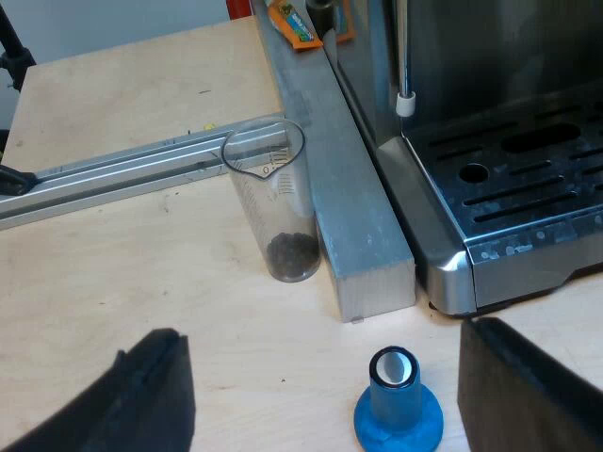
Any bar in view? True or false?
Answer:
True.
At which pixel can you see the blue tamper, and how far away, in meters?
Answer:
column 398, row 409, 0.288 metres
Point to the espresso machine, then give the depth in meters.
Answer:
column 490, row 141, 0.400 metres
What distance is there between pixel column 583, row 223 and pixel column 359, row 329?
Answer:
0.152 metres.
